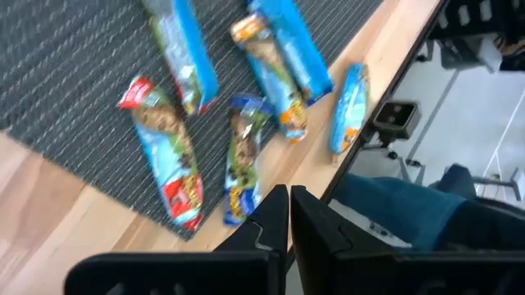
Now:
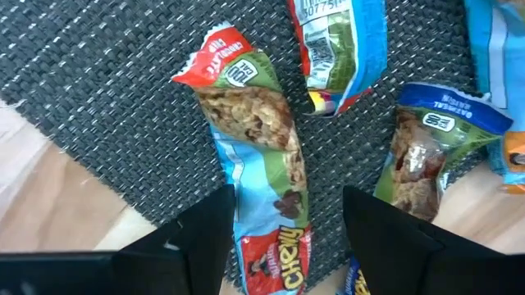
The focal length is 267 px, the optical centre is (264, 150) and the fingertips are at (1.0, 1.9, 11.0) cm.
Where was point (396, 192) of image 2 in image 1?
[237, 148]
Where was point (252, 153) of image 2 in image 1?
[161, 138]
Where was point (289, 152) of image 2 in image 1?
[180, 133]
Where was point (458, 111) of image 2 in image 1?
[255, 106]
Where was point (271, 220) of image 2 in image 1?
[177, 171]
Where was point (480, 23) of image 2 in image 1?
[256, 67]
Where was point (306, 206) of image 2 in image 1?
[194, 162]
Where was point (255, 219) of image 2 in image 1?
[168, 173]
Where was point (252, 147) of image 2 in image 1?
[161, 134]
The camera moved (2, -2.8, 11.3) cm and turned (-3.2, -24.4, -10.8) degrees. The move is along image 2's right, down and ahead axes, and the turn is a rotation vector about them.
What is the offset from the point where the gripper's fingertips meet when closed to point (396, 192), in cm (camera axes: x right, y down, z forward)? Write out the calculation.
Same point in image 1: (237, 148)
Lens distortion: small
Corrected for the turn = (237, 148) rotated by (3.2, 24.4, 10.8) degrees = (356, 138)
Shift in y = 138 - 192 = -54 px
Pixels from centre = 138 - 150 = -12 px
Depth = (focal length * move down - pixels from centre * move ahead) / shift = (267 * (-2.8) - (-12) * 11.3) / (-54) = (-747.6 - (-135.6)) / (-54) = -612 / (-54) = 11.3 cm
Right of the camera = (x - centre x) * depth / focal length = (396 - 264) * 11.3 / 267 = 5.6 cm
Down from the camera = (y - centre y) * depth / focal length = (192 - 150) * 11.3 / 267 = 1.8 cm
Offset = (right, down, depth) - fingertips = (5.6, 1.8, 11.3) - (1.0, 1.9, 11.0) = (4.6, -0.1, 0.3) cm
Between the fingers? maybe
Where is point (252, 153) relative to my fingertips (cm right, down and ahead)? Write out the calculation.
Same point in image 1: (161, 138)
Lens distortion: small
Corrected for the turn = (161, 138) rotated by (3.2, 24.4, 10.8) degrees = (284, 117)
Shift in y = 117 - 153 = -36 px
Pixels from centre = 117 - 150 = -33 px
Depth = (focal length * move down - pixels from centre * move ahead) / shift = (267 * (-2.8) - (-33) * 11.3) / (-36) = (-747.6 - (-372.9)) / (-36) = -374.7 / (-36) = 10.4 cm
Right of the camera = (x - centre x) * depth / focal length = (252 - 264) * 10.4 / 267 = -0.5 cm
Down from the camera = (y - centre y) * depth / focal length = (153 - 150) * 10.4 / 267 = 0.1 cm
Offset = (right, down, depth) - fingertips = (-0.5, 0.1, 10.4) - (1.0, 1.9, 11.0) = (-1.5, -1.8, -0.6) cm
Between the fingers? no
